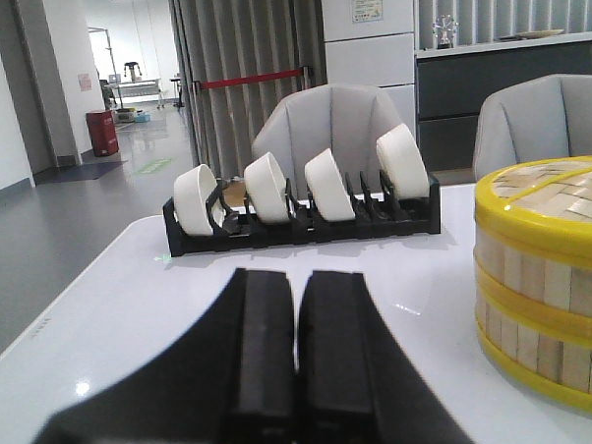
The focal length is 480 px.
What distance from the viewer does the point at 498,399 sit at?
1.261 feet

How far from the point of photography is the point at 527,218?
354 millimetres

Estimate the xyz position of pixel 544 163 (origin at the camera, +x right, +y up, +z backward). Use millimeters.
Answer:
(232, 55, -451)

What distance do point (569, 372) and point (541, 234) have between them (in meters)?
0.107

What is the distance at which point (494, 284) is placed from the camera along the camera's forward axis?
0.404 meters

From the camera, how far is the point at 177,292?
617mm

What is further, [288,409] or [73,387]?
[73,387]

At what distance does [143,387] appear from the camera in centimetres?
7.4

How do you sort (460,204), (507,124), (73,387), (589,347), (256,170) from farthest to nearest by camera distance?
(507,124) → (460,204) → (256,170) → (73,387) → (589,347)

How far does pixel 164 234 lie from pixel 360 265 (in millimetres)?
367

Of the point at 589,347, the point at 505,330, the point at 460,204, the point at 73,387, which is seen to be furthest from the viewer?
the point at 460,204

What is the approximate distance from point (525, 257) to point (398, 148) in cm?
36.5

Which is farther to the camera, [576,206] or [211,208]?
[211,208]

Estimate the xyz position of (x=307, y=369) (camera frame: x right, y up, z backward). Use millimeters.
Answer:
(2, -26, -85)

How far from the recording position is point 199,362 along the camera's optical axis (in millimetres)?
81

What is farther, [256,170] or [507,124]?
[507,124]

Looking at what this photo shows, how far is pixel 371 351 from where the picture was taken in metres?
0.089

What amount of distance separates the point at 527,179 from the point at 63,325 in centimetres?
51.6

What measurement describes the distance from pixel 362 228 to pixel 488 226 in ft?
1.044

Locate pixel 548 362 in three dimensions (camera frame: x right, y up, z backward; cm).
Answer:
(19.0, -10.6, -37.1)

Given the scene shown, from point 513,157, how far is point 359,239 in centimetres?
50.8

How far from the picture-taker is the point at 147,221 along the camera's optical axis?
91.0 cm

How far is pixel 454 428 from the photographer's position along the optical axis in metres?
0.071
